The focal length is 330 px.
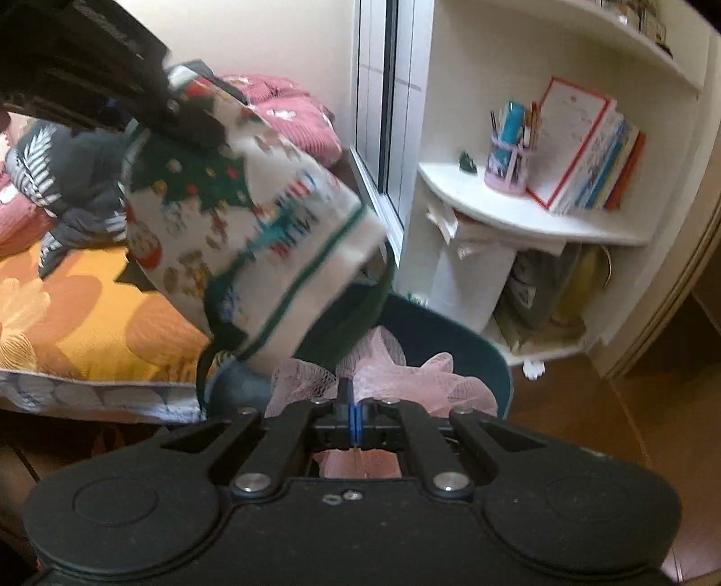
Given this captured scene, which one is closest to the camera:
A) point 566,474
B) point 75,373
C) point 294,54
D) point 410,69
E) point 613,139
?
point 566,474

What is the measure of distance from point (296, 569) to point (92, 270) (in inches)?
24.71

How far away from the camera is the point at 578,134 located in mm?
483

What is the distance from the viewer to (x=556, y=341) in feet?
2.74

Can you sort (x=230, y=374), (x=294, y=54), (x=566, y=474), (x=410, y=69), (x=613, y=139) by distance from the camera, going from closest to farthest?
(x=566, y=474) → (x=230, y=374) → (x=613, y=139) → (x=410, y=69) → (x=294, y=54)

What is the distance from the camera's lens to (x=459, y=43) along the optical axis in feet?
1.60

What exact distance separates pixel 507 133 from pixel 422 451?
25.41 inches

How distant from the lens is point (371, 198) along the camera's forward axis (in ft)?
4.10

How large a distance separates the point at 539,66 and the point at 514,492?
822 millimetres

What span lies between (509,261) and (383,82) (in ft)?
2.44

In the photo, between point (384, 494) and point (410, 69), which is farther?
point (410, 69)

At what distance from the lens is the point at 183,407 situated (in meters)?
0.43

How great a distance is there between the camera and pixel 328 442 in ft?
0.31

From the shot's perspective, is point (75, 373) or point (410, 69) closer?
point (75, 373)

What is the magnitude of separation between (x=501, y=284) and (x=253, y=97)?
1054 millimetres

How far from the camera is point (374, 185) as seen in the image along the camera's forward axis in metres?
1.32

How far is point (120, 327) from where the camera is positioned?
0.39 meters

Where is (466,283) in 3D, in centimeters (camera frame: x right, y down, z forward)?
(26.2, -5.5, 75.4)

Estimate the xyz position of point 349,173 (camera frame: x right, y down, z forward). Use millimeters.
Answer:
(-21, -668, 1599)

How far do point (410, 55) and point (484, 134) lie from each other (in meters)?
0.38

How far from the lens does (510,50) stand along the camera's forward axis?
1.614ft

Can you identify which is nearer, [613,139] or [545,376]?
[613,139]

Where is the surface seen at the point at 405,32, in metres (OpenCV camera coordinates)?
(0.153, -0.814, 0.743)
